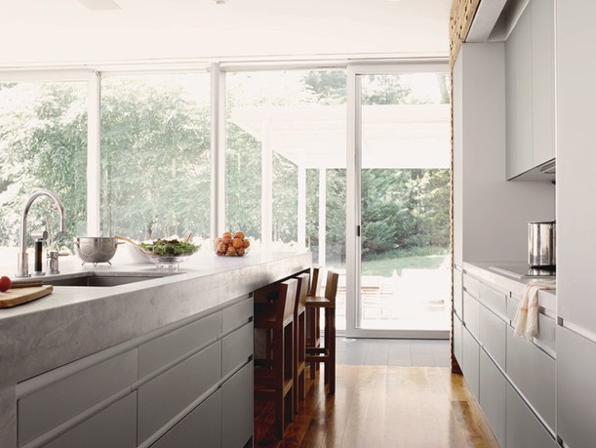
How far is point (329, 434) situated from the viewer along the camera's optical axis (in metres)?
3.37

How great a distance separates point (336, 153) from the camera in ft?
22.3

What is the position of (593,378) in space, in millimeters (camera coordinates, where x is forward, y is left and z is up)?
(1580, -735, -384)

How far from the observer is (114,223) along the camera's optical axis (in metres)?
6.85

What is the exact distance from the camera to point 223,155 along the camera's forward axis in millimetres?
6642

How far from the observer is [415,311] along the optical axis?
6.35 metres

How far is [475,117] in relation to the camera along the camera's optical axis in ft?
15.2

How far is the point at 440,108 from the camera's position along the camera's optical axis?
6382 millimetres

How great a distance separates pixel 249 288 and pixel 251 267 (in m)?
0.10

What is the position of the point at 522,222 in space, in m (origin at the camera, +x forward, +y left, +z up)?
(4.51, -1.58, 0.01)

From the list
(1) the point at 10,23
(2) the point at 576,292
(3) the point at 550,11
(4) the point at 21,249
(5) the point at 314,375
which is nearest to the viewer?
(2) the point at 576,292

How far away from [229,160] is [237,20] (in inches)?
64.6

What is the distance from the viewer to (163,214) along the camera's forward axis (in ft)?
22.2

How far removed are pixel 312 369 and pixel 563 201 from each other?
314 centimetres

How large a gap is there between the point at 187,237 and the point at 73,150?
14.5ft

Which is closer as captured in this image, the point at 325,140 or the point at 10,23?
the point at 10,23

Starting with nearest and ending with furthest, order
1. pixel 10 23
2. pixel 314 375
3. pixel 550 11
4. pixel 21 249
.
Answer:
1. pixel 21 249
2. pixel 550 11
3. pixel 314 375
4. pixel 10 23

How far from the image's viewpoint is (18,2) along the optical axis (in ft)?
16.8

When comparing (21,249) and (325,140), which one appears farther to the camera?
(325,140)

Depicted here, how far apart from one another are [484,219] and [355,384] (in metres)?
1.47

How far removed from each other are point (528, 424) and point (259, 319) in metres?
1.57

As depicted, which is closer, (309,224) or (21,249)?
(21,249)

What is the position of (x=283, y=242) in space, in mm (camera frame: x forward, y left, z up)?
(6678, 147, -191)
